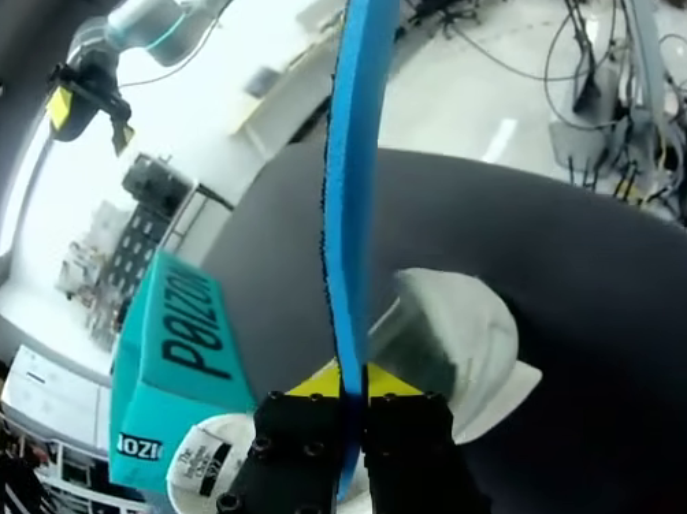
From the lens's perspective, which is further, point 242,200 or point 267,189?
point 242,200

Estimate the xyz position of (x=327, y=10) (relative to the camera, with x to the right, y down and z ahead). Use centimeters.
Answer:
(-22.1, -286.5, 244.4)

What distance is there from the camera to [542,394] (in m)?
0.145

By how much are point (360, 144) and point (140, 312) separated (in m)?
0.711

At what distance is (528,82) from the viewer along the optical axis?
1256 millimetres

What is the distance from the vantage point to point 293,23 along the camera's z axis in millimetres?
2372

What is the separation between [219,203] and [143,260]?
97.0 cm

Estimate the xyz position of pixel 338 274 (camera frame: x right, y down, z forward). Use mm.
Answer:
(-1, 5, 77)

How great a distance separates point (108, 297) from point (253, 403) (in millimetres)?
3035

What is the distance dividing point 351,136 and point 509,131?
155.1 cm

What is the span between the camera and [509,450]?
0.139 m

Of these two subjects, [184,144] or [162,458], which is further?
[184,144]

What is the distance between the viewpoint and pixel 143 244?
217.9cm

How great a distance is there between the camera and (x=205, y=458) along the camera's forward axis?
0.382ft

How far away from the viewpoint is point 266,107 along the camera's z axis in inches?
103.80

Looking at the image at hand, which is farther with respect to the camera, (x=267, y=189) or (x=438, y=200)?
(x=267, y=189)

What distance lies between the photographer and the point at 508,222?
0.226m
